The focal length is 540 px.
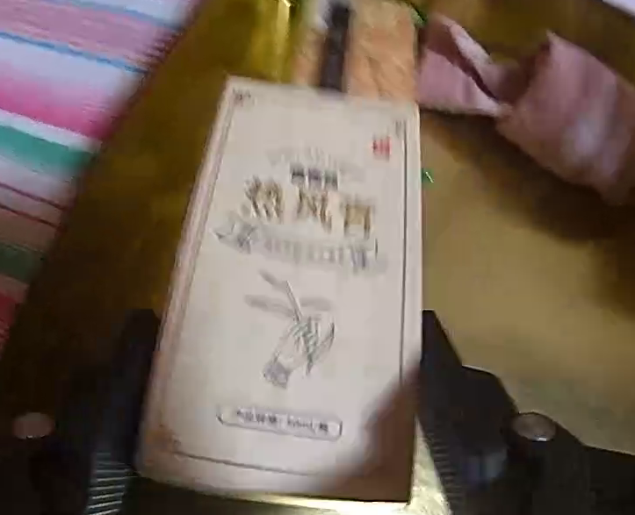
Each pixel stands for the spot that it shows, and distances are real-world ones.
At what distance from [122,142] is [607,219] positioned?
0.184m

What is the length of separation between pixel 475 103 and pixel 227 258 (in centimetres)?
13.2

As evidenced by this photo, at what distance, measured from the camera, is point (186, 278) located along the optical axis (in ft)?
0.343

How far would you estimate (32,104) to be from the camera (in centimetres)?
18.4

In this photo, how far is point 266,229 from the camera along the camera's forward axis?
4.37 inches

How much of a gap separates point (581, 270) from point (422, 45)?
0.372 ft

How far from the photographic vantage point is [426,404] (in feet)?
0.313

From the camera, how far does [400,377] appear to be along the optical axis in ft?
0.333

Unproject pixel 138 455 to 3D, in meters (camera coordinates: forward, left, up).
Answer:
(0.088, 0.031, -0.036)

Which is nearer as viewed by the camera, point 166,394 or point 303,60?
point 166,394

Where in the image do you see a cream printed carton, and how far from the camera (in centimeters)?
[293, 302], 10.4 centimeters

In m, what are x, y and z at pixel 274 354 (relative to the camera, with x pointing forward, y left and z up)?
(0.099, 0.008, -0.018)

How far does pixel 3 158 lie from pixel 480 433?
180 millimetres

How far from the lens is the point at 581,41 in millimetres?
215

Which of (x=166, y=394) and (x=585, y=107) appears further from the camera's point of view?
(x=585, y=107)

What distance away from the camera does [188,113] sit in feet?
0.538

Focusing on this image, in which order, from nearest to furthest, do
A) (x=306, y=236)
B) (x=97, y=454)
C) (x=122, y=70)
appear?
1. (x=97, y=454)
2. (x=306, y=236)
3. (x=122, y=70)

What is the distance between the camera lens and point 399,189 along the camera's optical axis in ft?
0.394
